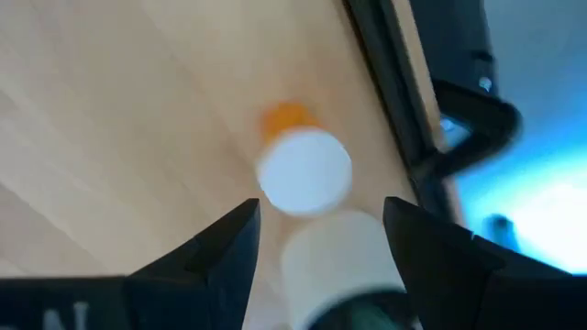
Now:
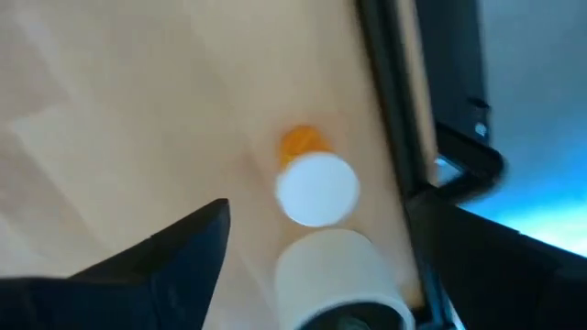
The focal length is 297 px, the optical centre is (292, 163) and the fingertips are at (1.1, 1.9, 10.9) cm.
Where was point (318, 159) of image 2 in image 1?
[300, 138]
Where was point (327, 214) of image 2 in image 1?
[320, 197]
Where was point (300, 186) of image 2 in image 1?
[284, 172]
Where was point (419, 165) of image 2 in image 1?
[422, 129]
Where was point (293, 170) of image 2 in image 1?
[272, 154]
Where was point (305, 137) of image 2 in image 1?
[288, 115]
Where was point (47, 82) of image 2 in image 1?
out of view
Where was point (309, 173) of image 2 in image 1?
[294, 156]
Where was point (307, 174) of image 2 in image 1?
[292, 157]
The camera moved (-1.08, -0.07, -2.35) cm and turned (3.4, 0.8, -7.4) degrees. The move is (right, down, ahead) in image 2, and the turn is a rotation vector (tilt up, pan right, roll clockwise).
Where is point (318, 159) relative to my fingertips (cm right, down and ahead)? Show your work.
Match in image 1: (300, 138)
Lens distortion: small
Without the rotation = (300, 138) rotated by (-3.4, -0.8, 7.4) degrees = (298, 157)
Disparity in x = 298 - 318 = -20 px
Pixels from centre = 298 - 292 = 6 px
Depth = (focal length * move right - pixels from centre * move ahead) / disparity = (297 * (-1.08) - 6 * (-2.35)) / (-20) = (-320.76 - (-14.1)) / (-20) = -306.66 / (-20) = 15.3 cm
Right of the camera = (x - centre x) * depth / focal length = (318 - 292) * 15.3 / 297 = 1.3 cm
Down from the camera = (y - centre y) * depth / focal length = (159 - 163) * 15.3 / 297 = -0.2 cm
Offset = (right, down, depth) - fingertips = (1.3, -0.2, 15.3) - (1.1, 1.9, 10.9) = (0.2, -2.1, 4.4) cm
Would closing now pinch that exact spot? no
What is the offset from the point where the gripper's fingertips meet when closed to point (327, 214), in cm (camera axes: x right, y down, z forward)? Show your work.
Match in image 1: (320, 197)
Lens distortion: small
Without the rotation = (320, 197) rotated by (-3.4, -0.8, 7.4) degrees = (310, 218)
Disparity in x = 310 - 327 = -17 px
Pixels from centre = 310 - 292 = 18 px
Depth = (focal length * move right - pixels from centre * move ahead) / disparity = (297 * (-1.08) - 18 * (-2.35)) / (-17) = (-320.76 - (-42.3)) / (-17) = -278.46 / (-17) = 16.4 cm
Right of the camera = (x - centre x) * depth / focal length = (327 - 292) * 16.4 / 297 = 1.9 cm
Down from the camera = (y - centre y) * depth / focal length = (214 - 163) * 16.4 / 297 = 2.8 cm
Offset = (right, down, depth) - fingertips = (1.9, 2.8, 16.4) - (1.1, 1.9, 10.9) = (0.8, 0.9, 5.5) cm
Would closing now pinch that exact spot? no
